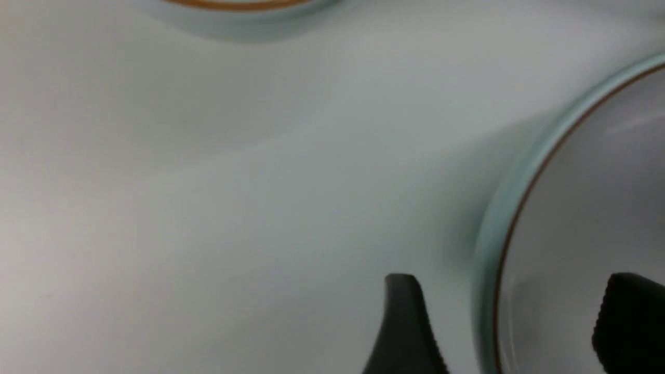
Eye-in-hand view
Tell me which of the point at (x=549, y=246) and the point at (x=173, y=97) is more distant from the lens. Reply in plain English.
The farther one is the point at (x=549, y=246).
Tell me which of the point at (x=13, y=191) and the point at (x=627, y=90) is more distant from the lens. Reply in plain English.
The farther one is the point at (x=627, y=90).
Q: distance between the point at (x=13, y=191) and the point at (x=173, y=97) in mm? Reply in plain English.
Around 51 millimeters, point to point.
